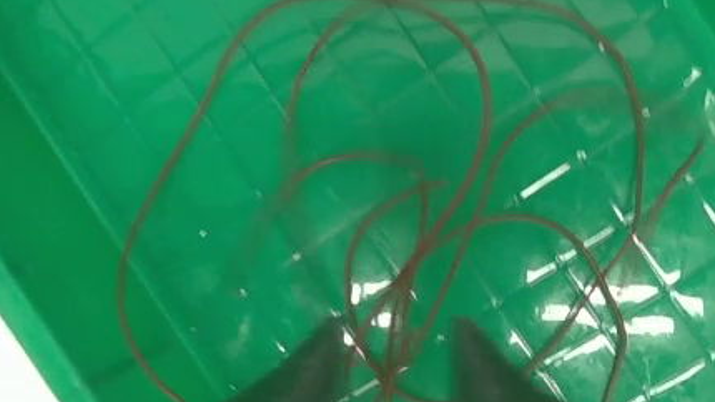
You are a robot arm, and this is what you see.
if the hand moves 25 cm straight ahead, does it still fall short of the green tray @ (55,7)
no
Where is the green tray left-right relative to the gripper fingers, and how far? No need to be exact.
left by 13 cm
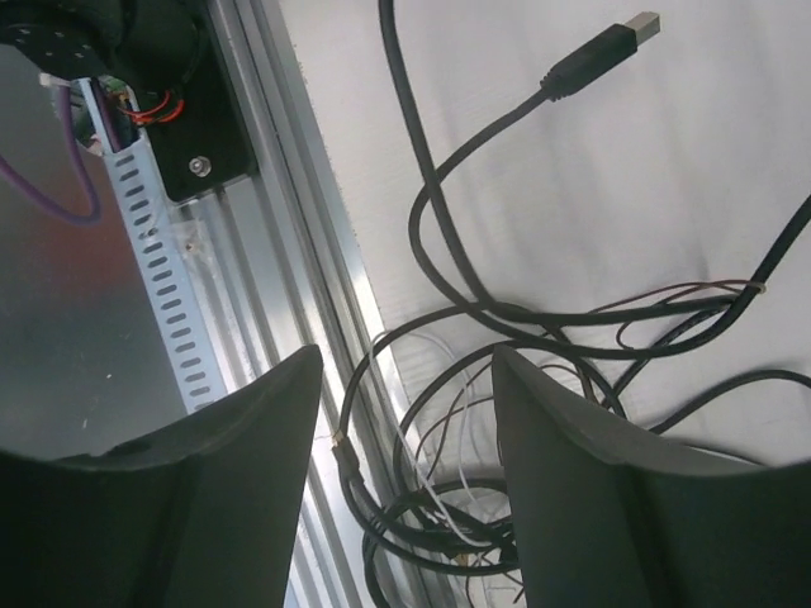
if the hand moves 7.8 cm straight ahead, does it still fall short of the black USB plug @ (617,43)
yes
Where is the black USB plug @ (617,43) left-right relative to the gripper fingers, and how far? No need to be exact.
right by 9 cm
